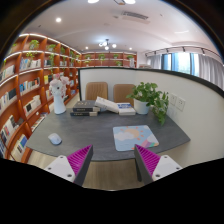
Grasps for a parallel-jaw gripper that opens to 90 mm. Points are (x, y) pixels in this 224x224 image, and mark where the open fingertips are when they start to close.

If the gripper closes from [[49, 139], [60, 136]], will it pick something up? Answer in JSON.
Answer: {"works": true}

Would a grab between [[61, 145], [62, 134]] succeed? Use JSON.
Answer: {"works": false, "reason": "slips"}

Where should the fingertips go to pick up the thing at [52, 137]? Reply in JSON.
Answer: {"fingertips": [[50, 143], [59, 136]]}

